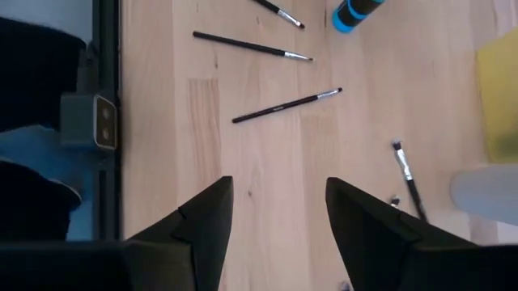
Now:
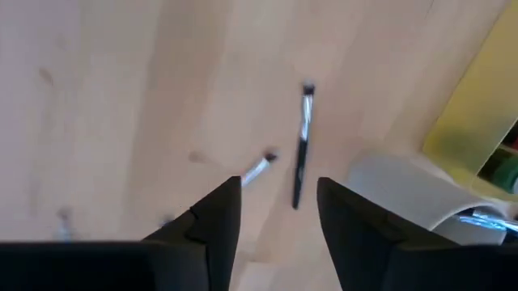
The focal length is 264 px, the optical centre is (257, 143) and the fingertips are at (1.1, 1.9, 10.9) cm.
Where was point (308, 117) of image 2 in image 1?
[405, 163]
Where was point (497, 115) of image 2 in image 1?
out of view
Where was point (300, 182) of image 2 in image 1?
[423, 212]
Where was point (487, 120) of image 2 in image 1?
out of view
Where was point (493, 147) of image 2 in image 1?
out of view
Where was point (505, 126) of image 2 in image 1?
out of view
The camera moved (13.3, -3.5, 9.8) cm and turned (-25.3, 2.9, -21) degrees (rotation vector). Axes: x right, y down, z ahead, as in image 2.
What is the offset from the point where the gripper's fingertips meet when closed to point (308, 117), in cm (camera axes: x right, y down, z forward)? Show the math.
Match in image 1: (405, 163)
Lens distortion: small
With the camera's turn undone = (405, 163) rotated by (25.3, -2.9, 21) degrees = (395, 97)
Parallax in x = 395 - 308 = 87 px
Pixels from centre = 395 - 257 = 138 px
Depth = (focal length · move right - pixels from centre · move ahead) / parallax = (264 · 13.3 - 138 · 9.8) / 87 = (3511.2 - 1352.4) / 87 = 2158.8 / 87 = 24.8 cm
Right of the camera = (x - centre x) · depth / focal length = (308 - 257) · 24.8 / 264 = 4.8 cm
Down from the camera = (y - centre y) · depth / focal length = (117 - 143) · 24.8 / 264 = -2.4 cm
Offset = (right, down, depth) - fingertips = (4.8, -2.4, 24.8) - (1.1, 1.9, 10.9) = (3.7, -4.3, 13.9) cm
Between the fingers? no
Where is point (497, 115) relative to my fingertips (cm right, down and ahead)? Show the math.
Match in image 1: out of view, so can't triangulate
Depth ≈ 21.9 cm
Right of the camera ≈ 20.1 cm
Down from the camera ≈ -2.3 cm
Offset = (right, down, depth) - fingertips = (20.1, -2.3, 21.9) - (1.1, 1.9, 10.9) = (19.0, -4.2, 11.0) cm
Between the fingers? no
